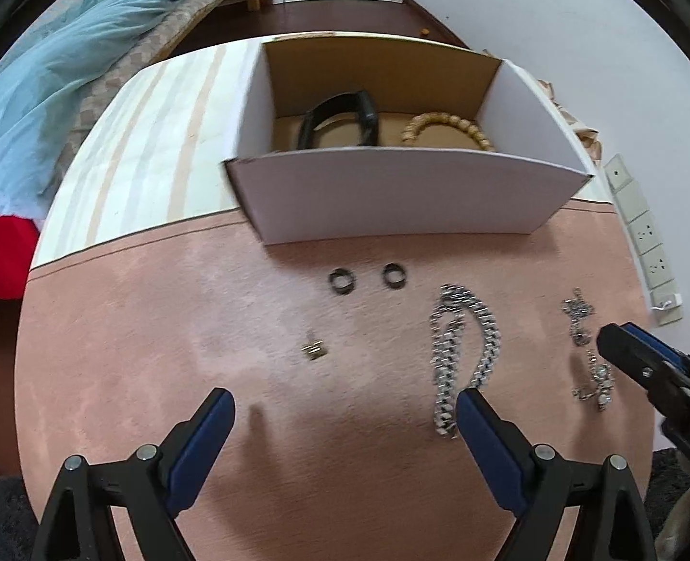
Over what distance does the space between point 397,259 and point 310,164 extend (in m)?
0.079

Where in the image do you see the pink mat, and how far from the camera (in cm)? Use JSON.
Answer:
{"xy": [159, 345], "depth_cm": 14.0}

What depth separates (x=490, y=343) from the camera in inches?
5.84

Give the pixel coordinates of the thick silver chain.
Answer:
(446, 362)

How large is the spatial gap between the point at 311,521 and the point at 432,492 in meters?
0.065

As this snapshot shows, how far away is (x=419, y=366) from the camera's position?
143mm

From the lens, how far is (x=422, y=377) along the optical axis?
0.462 ft

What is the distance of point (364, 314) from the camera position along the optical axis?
0.497 feet

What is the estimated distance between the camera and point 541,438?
0.421 ft

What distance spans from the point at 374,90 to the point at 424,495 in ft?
0.853

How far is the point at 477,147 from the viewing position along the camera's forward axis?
0.658 feet

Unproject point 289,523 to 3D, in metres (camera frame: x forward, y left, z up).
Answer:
(0.110, 0.028, -0.121)

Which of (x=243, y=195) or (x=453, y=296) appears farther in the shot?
(x=453, y=296)

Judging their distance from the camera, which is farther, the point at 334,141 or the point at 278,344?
the point at 334,141

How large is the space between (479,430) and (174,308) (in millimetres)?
161

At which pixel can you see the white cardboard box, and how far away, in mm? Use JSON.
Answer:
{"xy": [389, 197], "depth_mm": 132}

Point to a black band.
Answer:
[341, 120]

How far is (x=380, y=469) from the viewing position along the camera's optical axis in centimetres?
12.3

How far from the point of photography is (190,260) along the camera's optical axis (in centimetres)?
15.8

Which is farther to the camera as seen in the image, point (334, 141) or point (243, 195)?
point (334, 141)

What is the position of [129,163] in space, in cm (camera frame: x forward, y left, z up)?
(18.9, 18.3, 10.6)
